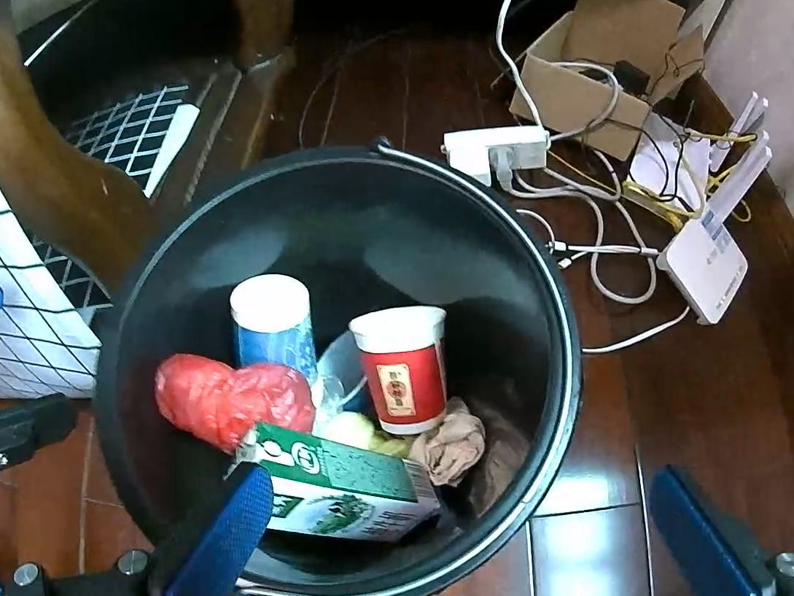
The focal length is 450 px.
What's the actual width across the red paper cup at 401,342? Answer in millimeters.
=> Something like 57 millimeters.
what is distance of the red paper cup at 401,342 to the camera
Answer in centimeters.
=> Maybe 29.8 centimeters.
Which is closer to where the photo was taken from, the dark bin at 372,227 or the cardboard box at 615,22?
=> It looks like the dark bin is nearer.
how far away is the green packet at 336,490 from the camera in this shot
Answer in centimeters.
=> It's roughly 22.9 centimeters from the lens.
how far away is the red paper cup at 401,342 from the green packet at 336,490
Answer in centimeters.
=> I'd say 11.0 centimeters.
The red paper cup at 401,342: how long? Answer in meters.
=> It's 0.091 meters long.
